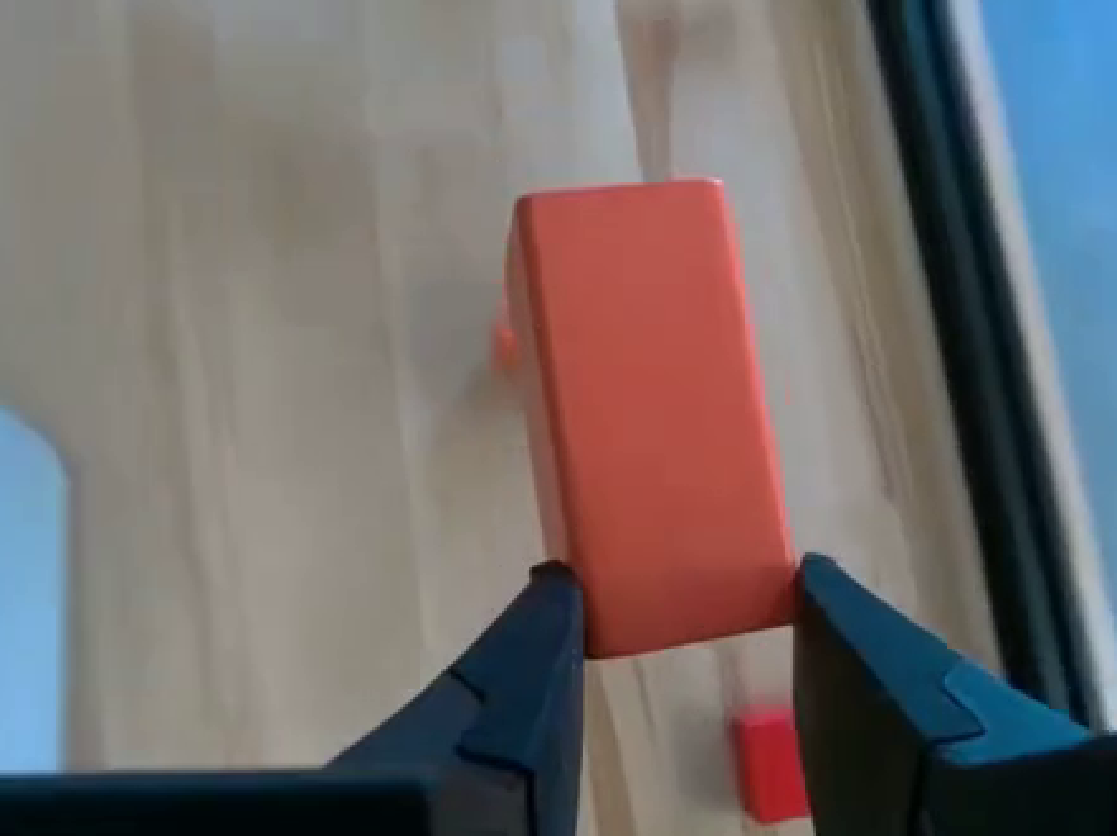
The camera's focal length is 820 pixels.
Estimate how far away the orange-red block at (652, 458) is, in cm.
10.7
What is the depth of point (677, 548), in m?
0.102
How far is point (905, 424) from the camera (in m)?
0.281
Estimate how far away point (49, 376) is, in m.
0.239
